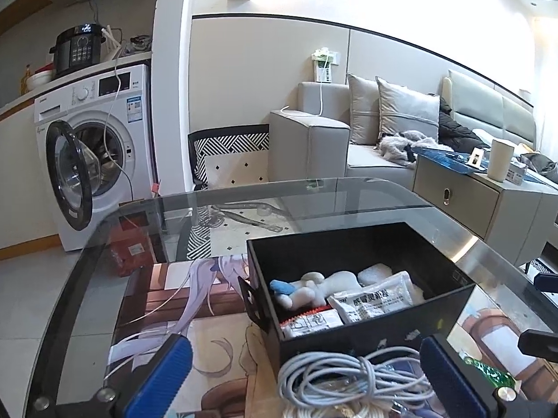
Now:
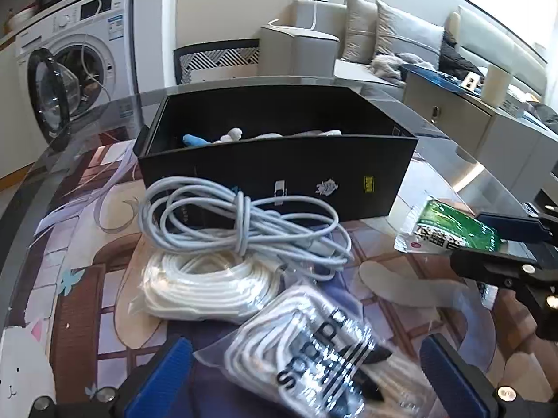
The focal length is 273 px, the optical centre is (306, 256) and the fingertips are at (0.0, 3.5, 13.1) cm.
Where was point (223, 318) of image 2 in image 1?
out of view
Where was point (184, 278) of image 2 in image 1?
out of view
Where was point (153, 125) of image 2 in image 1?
[261, 287]
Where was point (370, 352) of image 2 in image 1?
out of view
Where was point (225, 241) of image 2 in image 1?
[354, 396]
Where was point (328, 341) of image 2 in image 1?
out of view
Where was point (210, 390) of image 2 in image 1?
out of view
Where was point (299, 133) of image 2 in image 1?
[370, 274]
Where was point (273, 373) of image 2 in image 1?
out of view
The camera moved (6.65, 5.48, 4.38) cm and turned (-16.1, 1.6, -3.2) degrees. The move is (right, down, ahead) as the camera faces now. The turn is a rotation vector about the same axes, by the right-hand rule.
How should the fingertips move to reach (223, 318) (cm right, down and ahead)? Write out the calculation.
Match in image 1: out of view, so can't triangulate
Depth ~ 13.4 cm
Right of the camera ~ -4.3 cm
Down from the camera ~ 3.2 cm
Offset = (right, down, depth) - fingertips = (-4.3, 3.2, 13.4) - (0.0, 3.5, 13.1) = (-4.3, -0.3, 0.3) cm
Between the fingers? maybe
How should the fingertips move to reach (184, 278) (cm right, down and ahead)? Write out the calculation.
Match in image 1: out of view, so can't triangulate
Depth ~ 13.5 cm
Right of the camera ~ -6.6 cm
Down from the camera ~ 1.2 cm
Offset = (right, down, depth) - fingertips = (-6.6, 1.2, 13.5) - (0.0, 3.5, 13.1) = (-6.6, -2.3, 0.4) cm
Between the fingers? no
